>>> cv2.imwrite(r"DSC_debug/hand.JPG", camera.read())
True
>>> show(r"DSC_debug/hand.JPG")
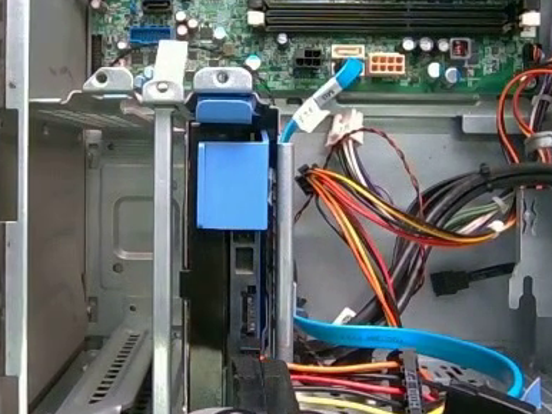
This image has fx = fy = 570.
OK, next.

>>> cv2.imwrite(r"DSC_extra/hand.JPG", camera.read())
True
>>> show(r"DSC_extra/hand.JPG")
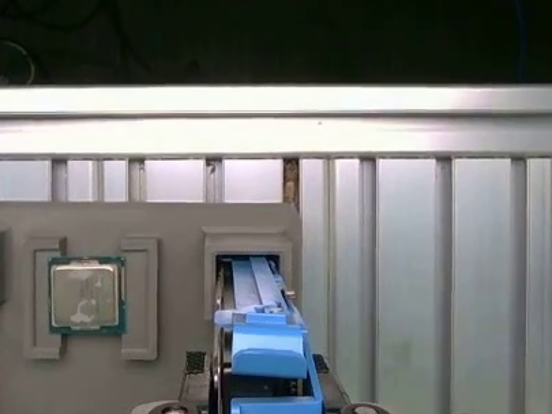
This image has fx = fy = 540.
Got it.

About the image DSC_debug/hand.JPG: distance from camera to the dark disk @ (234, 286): 18 centimeters
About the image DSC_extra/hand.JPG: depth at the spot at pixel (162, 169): 27 centimeters
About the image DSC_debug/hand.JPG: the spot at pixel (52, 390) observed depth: 24 centimeters
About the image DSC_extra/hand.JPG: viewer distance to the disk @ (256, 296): 18 centimeters
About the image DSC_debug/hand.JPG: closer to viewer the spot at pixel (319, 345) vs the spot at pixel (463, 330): the spot at pixel (319, 345)
